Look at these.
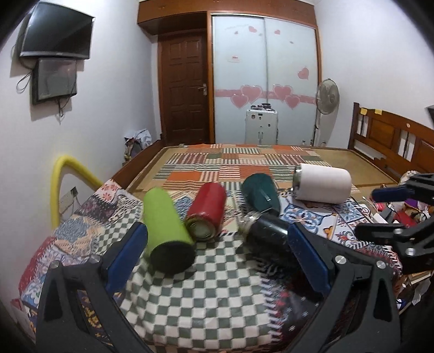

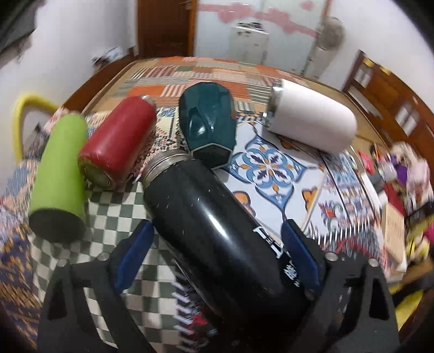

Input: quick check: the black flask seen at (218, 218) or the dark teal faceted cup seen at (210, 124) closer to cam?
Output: The black flask
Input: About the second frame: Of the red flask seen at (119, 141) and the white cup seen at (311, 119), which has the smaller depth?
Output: The red flask
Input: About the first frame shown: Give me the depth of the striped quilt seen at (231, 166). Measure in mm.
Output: 1014mm
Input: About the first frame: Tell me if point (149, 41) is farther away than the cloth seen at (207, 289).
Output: Yep
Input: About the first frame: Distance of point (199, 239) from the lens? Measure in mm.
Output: 263mm
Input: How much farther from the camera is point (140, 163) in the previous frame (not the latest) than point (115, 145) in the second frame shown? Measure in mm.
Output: 833mm
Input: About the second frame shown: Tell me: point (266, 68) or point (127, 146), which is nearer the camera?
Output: Point (127, 146)
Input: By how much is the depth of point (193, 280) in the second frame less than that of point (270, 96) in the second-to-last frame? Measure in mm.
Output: 1863mm
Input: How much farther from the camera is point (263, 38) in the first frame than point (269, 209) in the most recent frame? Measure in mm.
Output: 1418mm
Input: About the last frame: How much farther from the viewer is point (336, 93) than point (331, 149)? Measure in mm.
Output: 855mm
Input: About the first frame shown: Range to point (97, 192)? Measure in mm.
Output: 553mm
